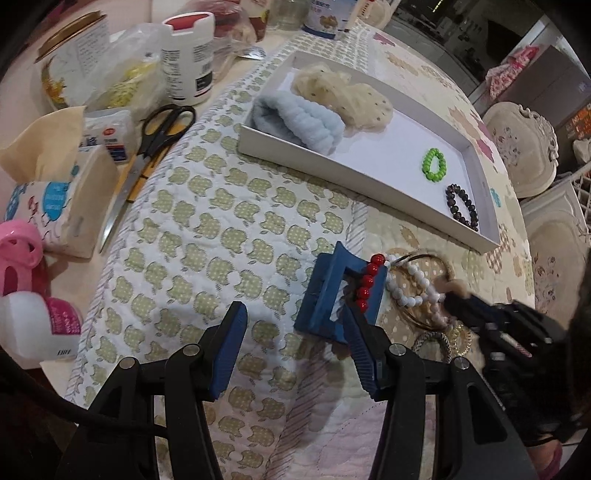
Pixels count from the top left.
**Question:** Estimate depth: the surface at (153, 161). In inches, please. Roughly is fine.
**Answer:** 7in.

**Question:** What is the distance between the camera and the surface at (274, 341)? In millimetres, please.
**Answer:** 150mm.

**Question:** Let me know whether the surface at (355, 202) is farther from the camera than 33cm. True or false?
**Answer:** False.

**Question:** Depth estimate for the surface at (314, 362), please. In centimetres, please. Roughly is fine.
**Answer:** 15cm.

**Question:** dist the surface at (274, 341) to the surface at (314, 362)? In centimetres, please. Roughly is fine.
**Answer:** 3cm.

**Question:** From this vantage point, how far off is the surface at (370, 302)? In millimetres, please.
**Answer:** 148mm.

